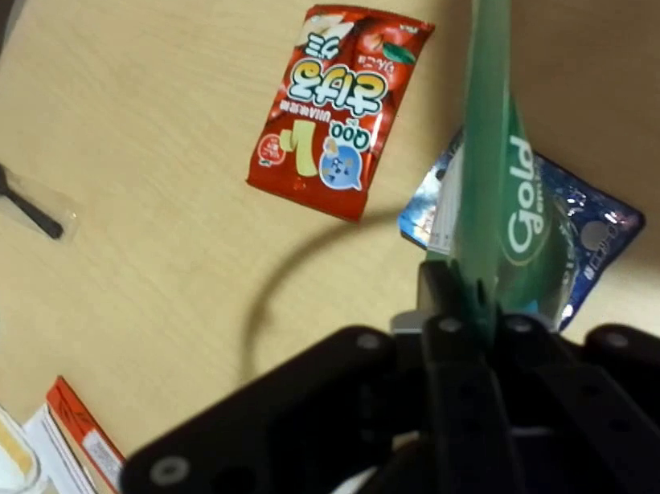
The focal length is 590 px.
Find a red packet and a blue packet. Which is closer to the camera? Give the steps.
Red packet: pixel (341, 113), depth ≈ 40.5 cm
Blue packet: pixel (593, 208), depth ≈ 34.2 cm
Depths: 34.2 < 40.5
Closer: blue packet
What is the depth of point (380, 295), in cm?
39.2
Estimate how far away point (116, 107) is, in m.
0.521
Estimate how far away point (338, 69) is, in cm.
41.2
